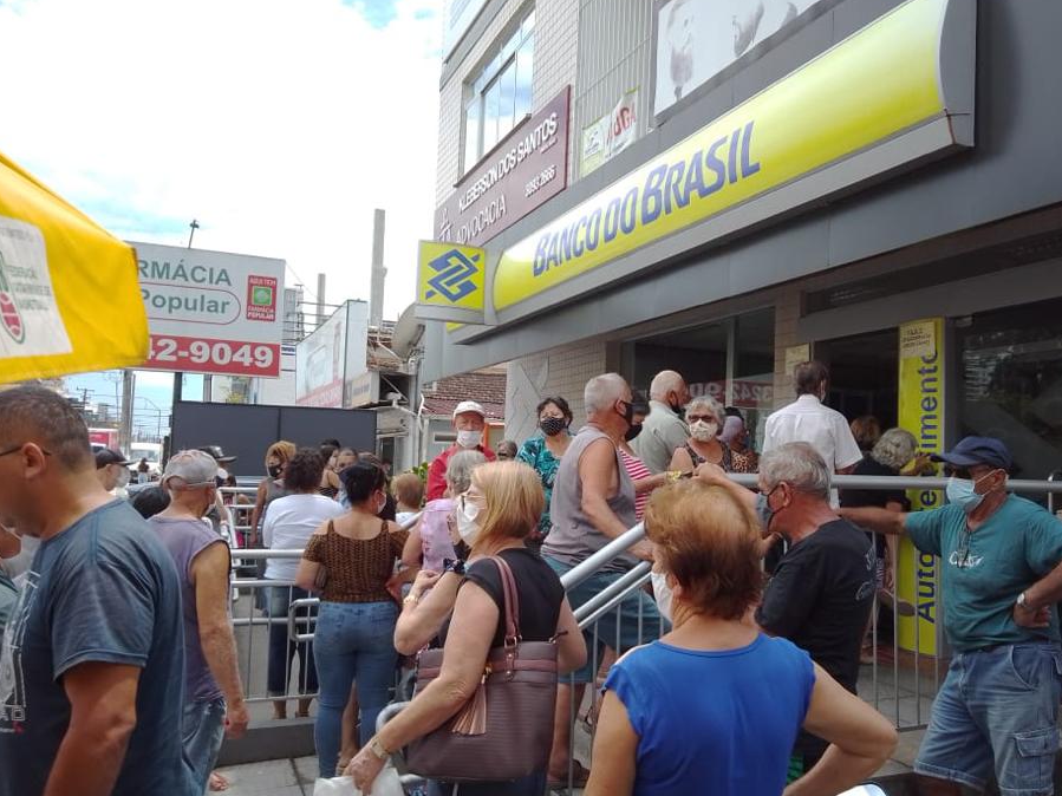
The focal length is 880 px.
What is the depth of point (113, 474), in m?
6.07
